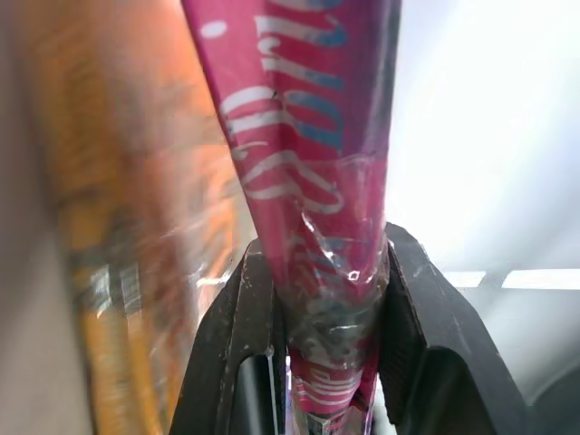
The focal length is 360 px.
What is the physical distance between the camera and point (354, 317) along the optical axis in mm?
61

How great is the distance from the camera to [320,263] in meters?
0.06

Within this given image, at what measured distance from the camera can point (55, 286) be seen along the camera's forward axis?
0.10 meters

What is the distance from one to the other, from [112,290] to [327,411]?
0.248 ft

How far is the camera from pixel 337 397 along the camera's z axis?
7.7 cm

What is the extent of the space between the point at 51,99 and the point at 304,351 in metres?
0.09

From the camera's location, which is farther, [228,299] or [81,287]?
[81,287]

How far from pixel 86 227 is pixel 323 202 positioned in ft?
0.28

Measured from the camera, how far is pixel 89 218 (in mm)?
107

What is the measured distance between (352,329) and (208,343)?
0.98 inches

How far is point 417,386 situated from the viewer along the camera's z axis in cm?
6.2

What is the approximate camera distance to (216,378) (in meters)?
0.06

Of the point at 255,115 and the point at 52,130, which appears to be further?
the point at 52,130

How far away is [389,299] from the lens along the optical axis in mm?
66

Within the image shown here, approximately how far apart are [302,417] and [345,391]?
20 mm

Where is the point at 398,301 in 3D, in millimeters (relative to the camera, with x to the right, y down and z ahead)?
(19, 15, 63)

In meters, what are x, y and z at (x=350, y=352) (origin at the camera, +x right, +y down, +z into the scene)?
(0.011, 0.025, 0.066)

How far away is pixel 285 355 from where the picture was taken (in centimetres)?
6.9

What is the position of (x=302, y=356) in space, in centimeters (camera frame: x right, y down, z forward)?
(0.2, 2.7, 7.0)

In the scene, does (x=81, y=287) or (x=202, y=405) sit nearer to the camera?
(x=202, y=405)
